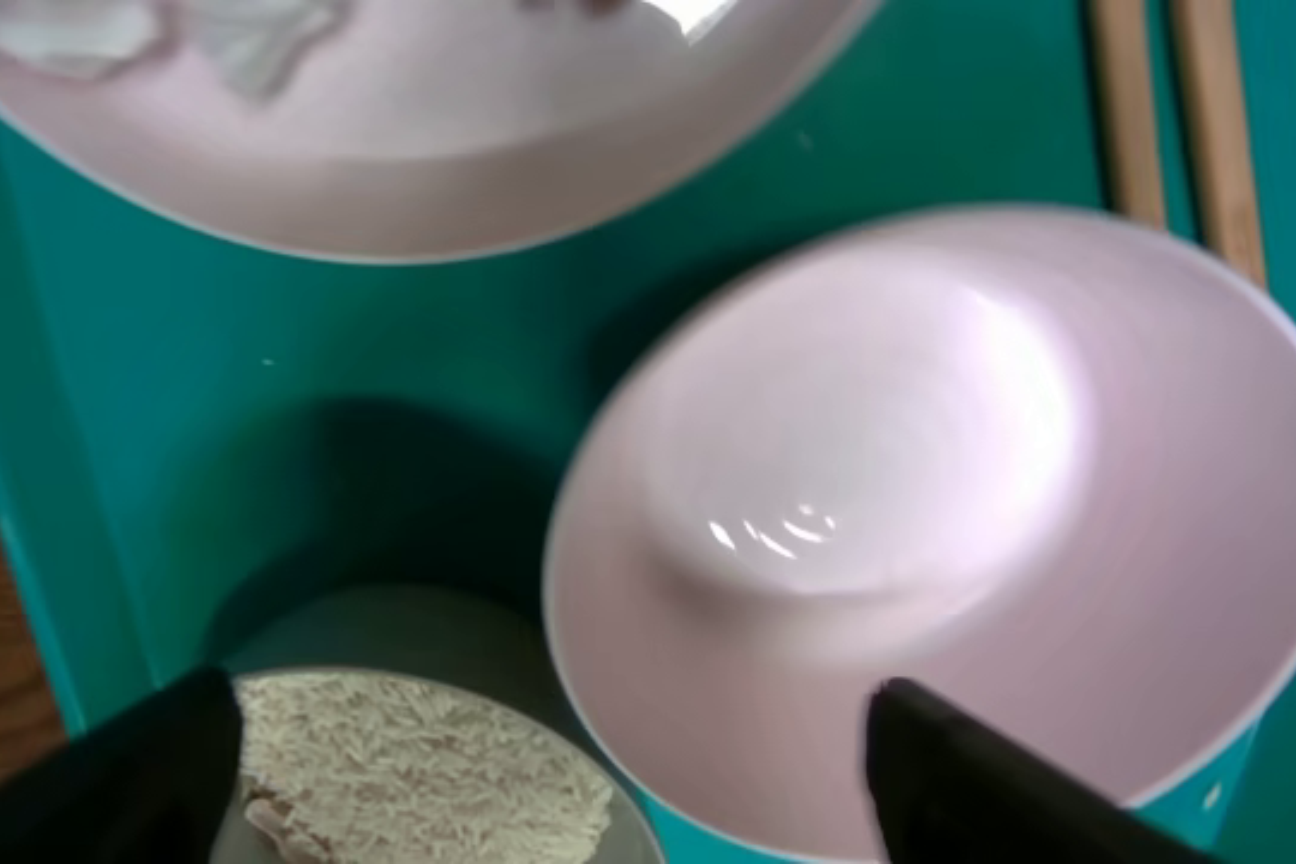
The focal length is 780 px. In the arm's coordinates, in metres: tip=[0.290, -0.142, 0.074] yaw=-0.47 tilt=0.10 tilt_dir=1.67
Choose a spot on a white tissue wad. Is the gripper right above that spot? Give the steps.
White tissue wad: at (253, 34)
Where the gripper would land: (561, 571)
Gap right in the picture ~ -0.060 m
Gap up in the picture ~ 0.081 m
Picture right, in the arm's axes = (cos(yaw), sin(yaw)) = (cos(-0.47), sin(-0.47)) = (0.892, -0.453)
Picture up, in the arm's axes = (-sin(yaw), cos(yaw)) = (0.453, 0.892)
Move = gap right * picture right + gap up * picture up = -0.060 * (0.892, -0.453) + 0.081 * (0.453, 0.892) = (-0.017, 0.099) m
Target = tip + move = (0.290, -0.142) + (-0.017, 0.099) = (0.273, -0.043) m
Length of the move = sqrt((-0.017)**2 + 0.099**2) = 0.100 m
Lined up (within 0.02 m)? 0.100 >= 0.02, so no
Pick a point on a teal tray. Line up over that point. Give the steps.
Teal tray: at (270, 428)
Where the gripper would land: (561, 571)
Gap right in the picture ~ -0.068 m
Gap up in the picture ~ 0.002 m
Picture right, in the arm's axes = (cos(yaw), sin(yaw)) = (cos(-0.47), sin(-0.47)) = (0.892, -0.453)
Picture up, in the arm's axes = (-sin(yaw), cos(yaw)) = (0.453, 0.892)
Move = gap right * picture right + gap up * picture up = -0.068 * (0.892, -0.453) + 0.002 * (0.453, 0.892) = (-0.060, 0.033) m
Target = tip + move = (0.290, -0.142) + (-0.060, 0.033) = (0.230, -0.109) m
Length of the move = sqrt((-0.060)**2 + 0.033**2) = 0.068 m
Lined up before moving (within 0.02 m)? 0.068 >= 0.02, so no
